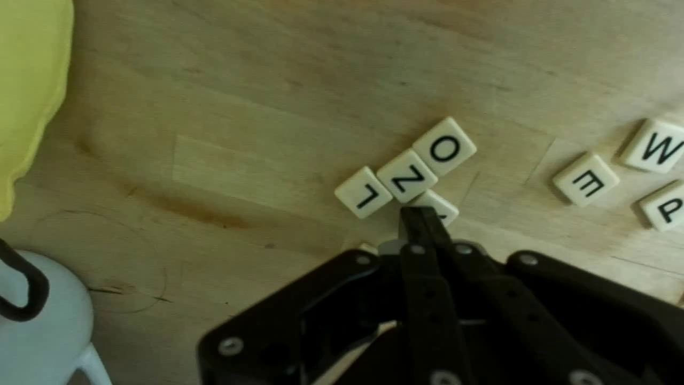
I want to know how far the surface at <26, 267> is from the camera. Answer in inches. Around 5.8in.
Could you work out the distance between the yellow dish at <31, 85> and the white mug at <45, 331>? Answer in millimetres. About 109mm, straight-line.
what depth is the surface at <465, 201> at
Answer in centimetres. Close to 17.1cm.
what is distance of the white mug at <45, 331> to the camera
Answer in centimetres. The white mug at <45, 331> sits about 17.1cm away.
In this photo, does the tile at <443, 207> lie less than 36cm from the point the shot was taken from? Yes
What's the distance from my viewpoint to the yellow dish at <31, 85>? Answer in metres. Somewhere near 0.126m.
